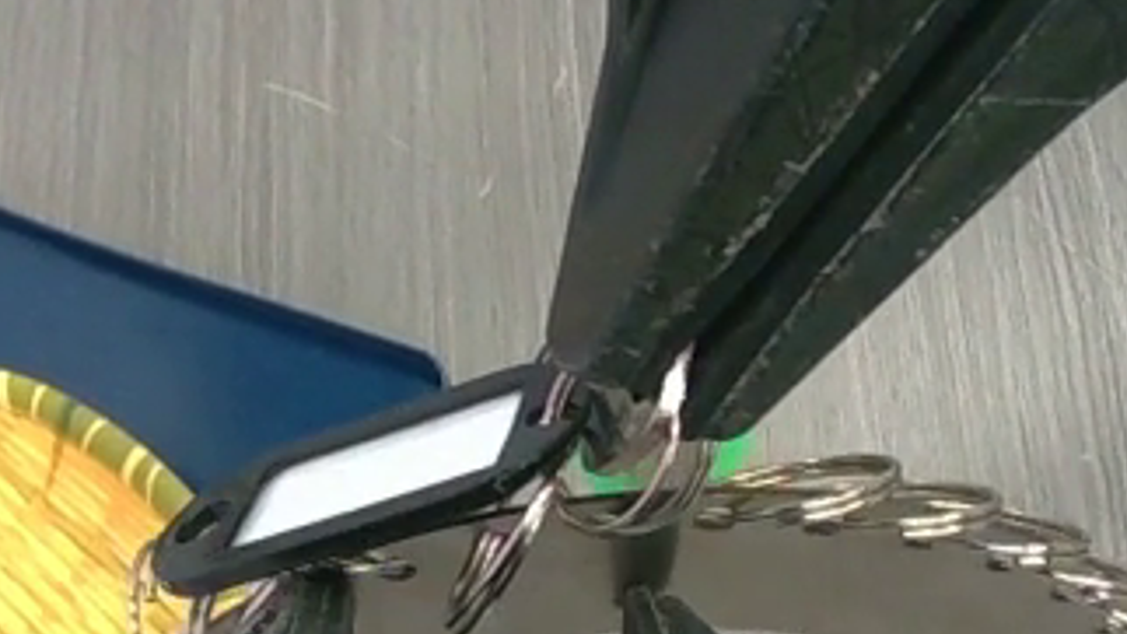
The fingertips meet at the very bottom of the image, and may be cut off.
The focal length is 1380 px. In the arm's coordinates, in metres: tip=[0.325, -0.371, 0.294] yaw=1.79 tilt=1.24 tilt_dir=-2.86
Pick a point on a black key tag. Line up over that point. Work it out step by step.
Black key tag: pixel (435, 460)
Going straight down, the gripper lands at: (483, 616)
Gap right in the image ≈ 0.000 m
Gap up in the image ≈ 0.009 m
Image right, in the arm's axes = (cos(yaw), sin(yaw)) = (cos(1.79), sin(1.79)) = (-0.217, 0.976)
Image up, in the arm's axes = (-sin(yaw), cos(yaw)) = (-0.976, -0.217)
Move = gap right × image right + gap up × image up = 0.000 × (-0.217, 0.976) + 0.009 × (-0.976, -0.217) = (-0.009, -0.002) m
Target = tip + move = (0.325, -0.371) + (-0.009, -0.002) = (0.316, -0.373) m
Distance to move = √((-0.009)² + (-0.002)²) = 0.009 m
Lined up before the move (within 0.02 m)? 0.009 < 0.02, so yes
